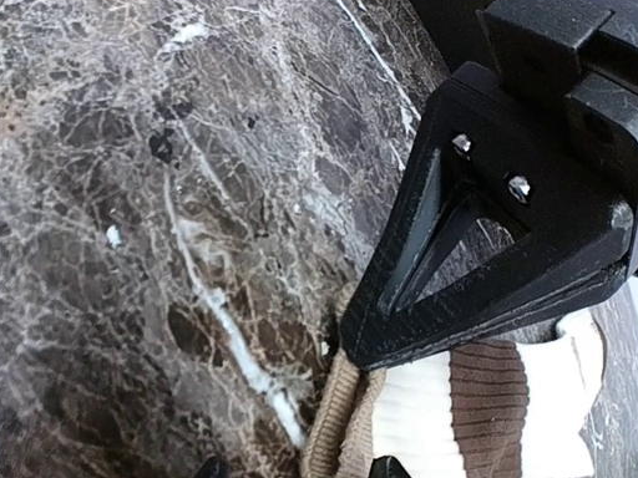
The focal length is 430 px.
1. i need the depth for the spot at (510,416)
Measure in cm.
Approx. 17.9 centimetres.
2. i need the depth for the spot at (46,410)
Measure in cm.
Approx. 7.4 centimetres.
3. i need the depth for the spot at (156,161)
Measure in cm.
Approx. 11.7 centimetres.
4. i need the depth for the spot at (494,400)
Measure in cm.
Approx. 17.5 centimetres.
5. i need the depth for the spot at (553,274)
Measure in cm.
Approx. 8.4 centimetres.
